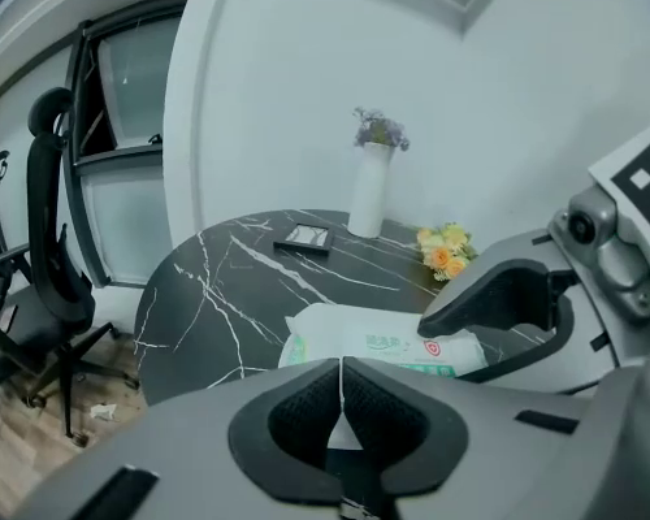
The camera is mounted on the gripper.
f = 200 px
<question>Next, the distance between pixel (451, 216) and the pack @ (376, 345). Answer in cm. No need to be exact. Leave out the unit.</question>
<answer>74</answer>
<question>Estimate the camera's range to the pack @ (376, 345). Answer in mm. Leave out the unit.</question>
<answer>145</answer>
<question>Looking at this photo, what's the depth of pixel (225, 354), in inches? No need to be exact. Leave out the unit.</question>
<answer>7</answer>
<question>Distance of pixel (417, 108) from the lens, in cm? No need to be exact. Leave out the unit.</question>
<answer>61</answer>
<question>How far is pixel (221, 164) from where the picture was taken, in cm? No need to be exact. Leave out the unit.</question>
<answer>63</answer>
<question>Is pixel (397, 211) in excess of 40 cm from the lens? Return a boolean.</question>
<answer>True</answer>
